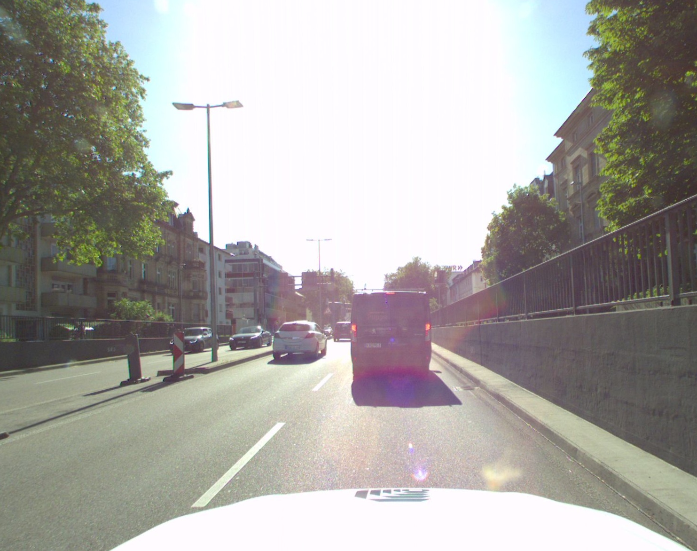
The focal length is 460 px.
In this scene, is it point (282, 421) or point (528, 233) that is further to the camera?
point (528, 233)

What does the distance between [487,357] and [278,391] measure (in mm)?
5273

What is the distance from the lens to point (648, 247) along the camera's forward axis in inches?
188

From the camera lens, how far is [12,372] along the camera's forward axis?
1734cm

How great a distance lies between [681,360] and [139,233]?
3087 centimetres

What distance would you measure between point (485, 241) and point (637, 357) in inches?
1476

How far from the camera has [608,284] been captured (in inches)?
222

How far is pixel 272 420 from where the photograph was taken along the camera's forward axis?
269 inches

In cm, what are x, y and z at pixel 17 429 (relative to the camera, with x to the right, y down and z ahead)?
(-462, 217, 667)

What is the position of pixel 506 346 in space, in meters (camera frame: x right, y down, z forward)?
(3.41, 1.51, 9.39)

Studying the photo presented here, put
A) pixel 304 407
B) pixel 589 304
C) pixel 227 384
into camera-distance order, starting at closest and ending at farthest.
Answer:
pixel 589 304
pixel 304 407
pixel 227 384

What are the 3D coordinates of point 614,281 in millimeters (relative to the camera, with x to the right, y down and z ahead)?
(3378, 83, 5500)

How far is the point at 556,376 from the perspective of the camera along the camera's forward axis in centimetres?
650

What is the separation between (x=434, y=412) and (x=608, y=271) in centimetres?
324

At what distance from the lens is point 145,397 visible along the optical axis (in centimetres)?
923

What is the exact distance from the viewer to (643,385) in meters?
4.21

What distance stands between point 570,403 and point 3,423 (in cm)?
829

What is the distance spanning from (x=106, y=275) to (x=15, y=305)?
376 inches

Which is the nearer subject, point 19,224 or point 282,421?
point 282,421

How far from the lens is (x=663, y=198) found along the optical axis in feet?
41.5

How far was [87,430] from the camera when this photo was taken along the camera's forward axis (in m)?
6.46

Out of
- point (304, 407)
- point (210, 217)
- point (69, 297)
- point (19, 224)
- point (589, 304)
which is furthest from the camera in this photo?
point (69, 297)

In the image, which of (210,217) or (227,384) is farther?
(210,217)
